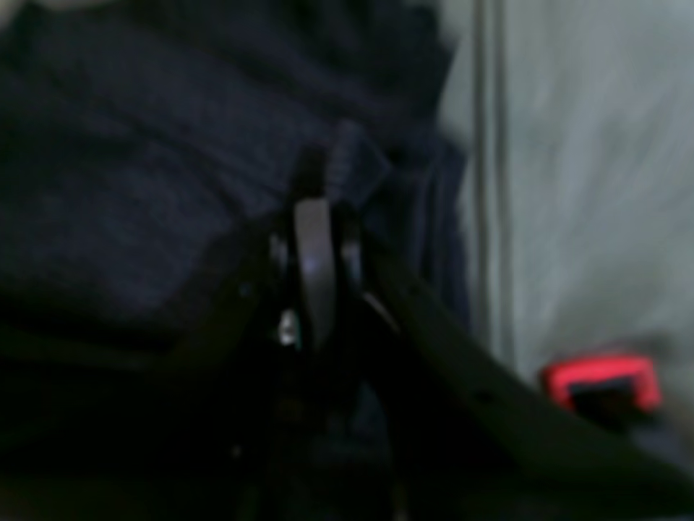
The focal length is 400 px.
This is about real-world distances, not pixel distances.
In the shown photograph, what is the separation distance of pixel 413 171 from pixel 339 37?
0.159 feet

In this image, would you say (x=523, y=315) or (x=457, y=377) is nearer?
(x=457, y=377)

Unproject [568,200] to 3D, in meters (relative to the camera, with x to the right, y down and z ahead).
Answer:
(0.075, -0.020, 0.137)

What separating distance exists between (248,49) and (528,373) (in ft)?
0.462

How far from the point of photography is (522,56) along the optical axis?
140 millimetres

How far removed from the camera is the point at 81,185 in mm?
128

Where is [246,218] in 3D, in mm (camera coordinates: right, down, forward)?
(-32, -14, 125)

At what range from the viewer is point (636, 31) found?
0.455 feet

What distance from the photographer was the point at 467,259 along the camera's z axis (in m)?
0.139

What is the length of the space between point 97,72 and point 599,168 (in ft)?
0.560

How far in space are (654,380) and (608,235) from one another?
0.163 feet

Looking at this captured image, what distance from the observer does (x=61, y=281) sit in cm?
12.5

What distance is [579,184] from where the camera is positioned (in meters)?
0.137

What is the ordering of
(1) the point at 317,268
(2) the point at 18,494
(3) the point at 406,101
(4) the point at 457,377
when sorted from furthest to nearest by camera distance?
1. (3) the point at 406,101
2. (1) the point at 317,268
3. (4) the point at 457,377
4. (2) the point at 18,494

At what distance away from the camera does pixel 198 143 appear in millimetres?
125

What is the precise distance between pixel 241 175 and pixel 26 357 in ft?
0.311

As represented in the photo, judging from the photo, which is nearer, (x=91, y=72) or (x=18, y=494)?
(x=18, y=494)

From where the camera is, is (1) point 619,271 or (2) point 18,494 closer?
(2) point 18,494

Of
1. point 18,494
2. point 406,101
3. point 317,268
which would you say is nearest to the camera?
point 18,494

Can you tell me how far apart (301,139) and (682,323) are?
0.137m

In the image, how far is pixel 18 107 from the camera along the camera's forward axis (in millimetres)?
128

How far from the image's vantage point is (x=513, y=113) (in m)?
0.140

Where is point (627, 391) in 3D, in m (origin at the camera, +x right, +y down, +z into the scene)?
(0.089, 0.042, 0.129)
